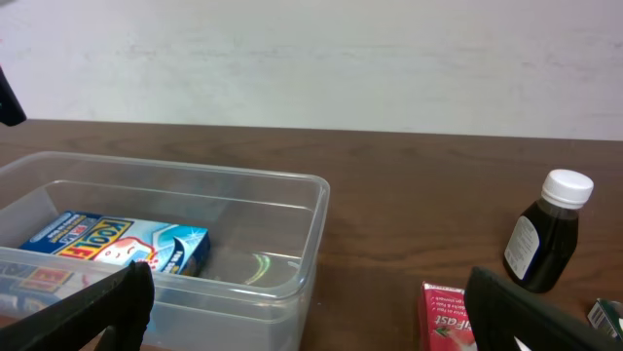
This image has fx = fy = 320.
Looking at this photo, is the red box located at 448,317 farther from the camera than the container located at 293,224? no
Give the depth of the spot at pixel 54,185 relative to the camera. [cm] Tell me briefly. The spot at pixel 54,185 sits 32.7 cm from the camera.
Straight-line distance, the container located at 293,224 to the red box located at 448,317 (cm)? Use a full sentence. Going straight from the container located at 293,224 to the red box located at 448,317 covers 15.0 cm.
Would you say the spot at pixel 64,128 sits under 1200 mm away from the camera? yes
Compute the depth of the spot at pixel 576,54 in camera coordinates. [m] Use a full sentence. The z-distance from the camera to the spot at pixel 576,54 is 0.489 m.
